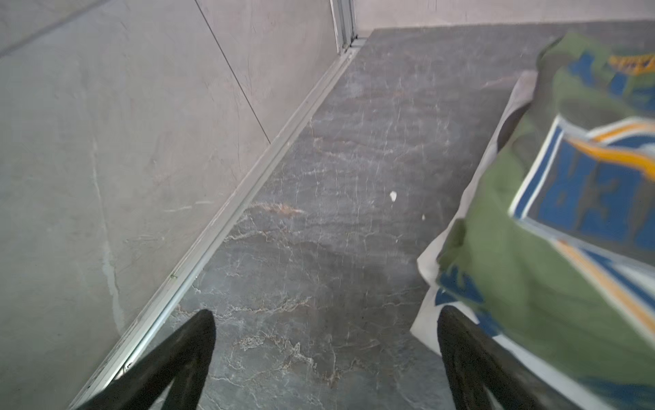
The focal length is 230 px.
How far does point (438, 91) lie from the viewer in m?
0.291

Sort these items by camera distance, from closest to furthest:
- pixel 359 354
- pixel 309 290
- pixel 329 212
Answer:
pixel 359 354
pixel 309 290
pixel 329 212

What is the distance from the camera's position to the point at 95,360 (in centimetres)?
23.9

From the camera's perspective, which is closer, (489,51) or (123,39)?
(123,39)

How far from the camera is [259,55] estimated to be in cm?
32.9

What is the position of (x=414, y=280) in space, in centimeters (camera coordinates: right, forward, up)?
(6.8, 17.9, -6.1)

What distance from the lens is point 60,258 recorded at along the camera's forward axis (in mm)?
203

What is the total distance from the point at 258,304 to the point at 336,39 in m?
0.484

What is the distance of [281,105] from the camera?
38.9 cm

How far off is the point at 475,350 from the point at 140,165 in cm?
30.1

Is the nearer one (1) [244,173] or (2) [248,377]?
(2) [248,377]

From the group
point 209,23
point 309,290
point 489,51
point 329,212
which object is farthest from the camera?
point 489,51

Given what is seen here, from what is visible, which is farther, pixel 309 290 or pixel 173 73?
pixel 173 73

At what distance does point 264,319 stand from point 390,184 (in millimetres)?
162

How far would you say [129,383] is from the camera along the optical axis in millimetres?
58

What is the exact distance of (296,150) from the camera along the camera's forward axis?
0.293 m

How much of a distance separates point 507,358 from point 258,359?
0.545 ft

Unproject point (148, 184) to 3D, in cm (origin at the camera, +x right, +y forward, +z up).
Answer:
(-19.3, 24.7, 1.2)

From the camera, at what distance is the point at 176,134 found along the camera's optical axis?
260 millimetres

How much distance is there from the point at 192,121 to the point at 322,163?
162 mm

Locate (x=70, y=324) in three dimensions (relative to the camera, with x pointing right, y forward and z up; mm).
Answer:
(-245, 219, -114)

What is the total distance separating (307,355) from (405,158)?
192 millimetres

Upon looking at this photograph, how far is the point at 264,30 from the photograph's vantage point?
1.074 feet
